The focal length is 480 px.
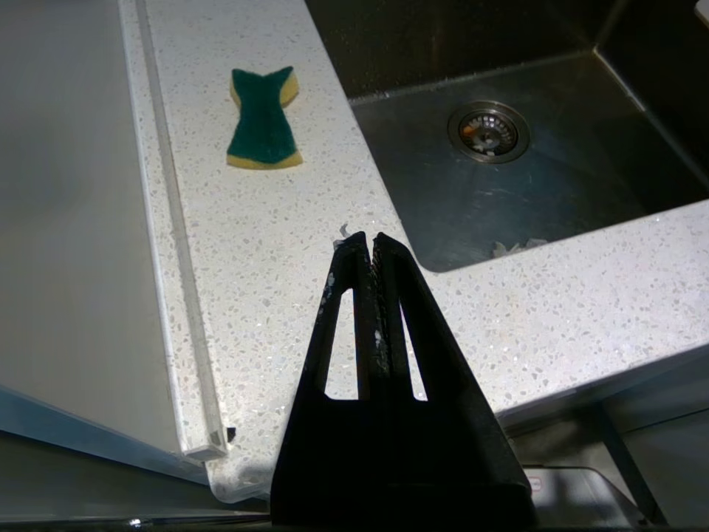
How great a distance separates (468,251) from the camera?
1.638ft

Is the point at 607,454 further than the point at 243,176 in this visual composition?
Yes

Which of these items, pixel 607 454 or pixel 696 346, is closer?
pixel 696 346

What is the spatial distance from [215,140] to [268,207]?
8.3 cm

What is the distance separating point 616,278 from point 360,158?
205 millimetres

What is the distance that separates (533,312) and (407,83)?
1.314ft

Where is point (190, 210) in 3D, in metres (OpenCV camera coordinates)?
(-0.124, -0.042, 0.356)

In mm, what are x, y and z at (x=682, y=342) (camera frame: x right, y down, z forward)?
(211, 49, 318)

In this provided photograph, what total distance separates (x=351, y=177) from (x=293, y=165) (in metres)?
0.05

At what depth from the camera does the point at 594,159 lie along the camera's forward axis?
57.3 cm

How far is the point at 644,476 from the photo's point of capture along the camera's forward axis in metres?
0.96

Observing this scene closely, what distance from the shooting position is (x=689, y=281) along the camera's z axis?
13.35 inches

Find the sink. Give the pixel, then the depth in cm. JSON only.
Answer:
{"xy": [565, 138], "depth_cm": 58.7}

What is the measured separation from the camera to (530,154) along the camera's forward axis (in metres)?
0.57

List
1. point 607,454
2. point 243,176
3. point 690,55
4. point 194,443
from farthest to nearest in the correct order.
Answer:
point 607,454 > point 690,55 > point 243,176 > point 194,443

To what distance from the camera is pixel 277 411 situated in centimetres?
28.8

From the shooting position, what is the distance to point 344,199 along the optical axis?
14.44 inches

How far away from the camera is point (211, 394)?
0.28 meters
